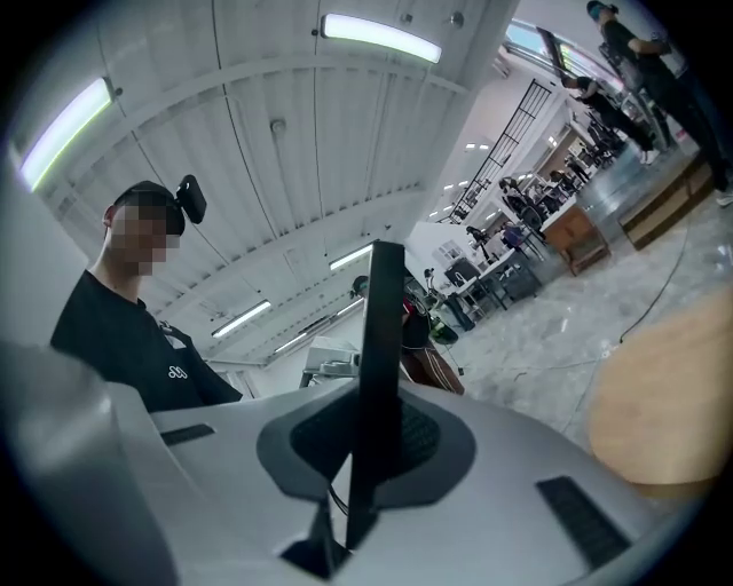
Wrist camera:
distance from the surface at (488, 324) to the surface at (417, 211):
2.69 m.
the surface at (417, 211) camera distance:
3.47 m.
farther from lens, the surface at (321, 193) or the surface at (488, 324):
The surface at (488, 324).
the surface at (251, 325) to the surface at (321, 193) straight line:
2.98 m.
nearer the camera, the surface at (291, 227) or the surface at (251, 325):
The surface at (291, 227).
